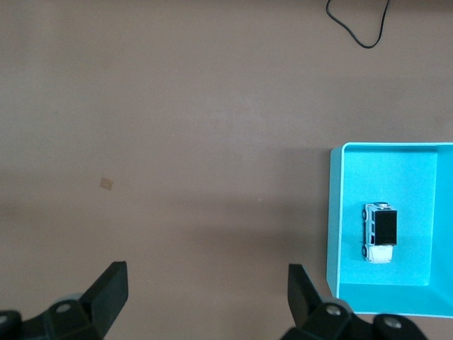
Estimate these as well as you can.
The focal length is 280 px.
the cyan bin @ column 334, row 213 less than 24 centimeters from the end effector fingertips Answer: No.
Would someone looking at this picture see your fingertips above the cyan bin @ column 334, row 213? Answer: No.
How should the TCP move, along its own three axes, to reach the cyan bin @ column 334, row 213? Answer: 22.4 centimeters right; 6.8 centimeters down; 36.9 centimeters forward.
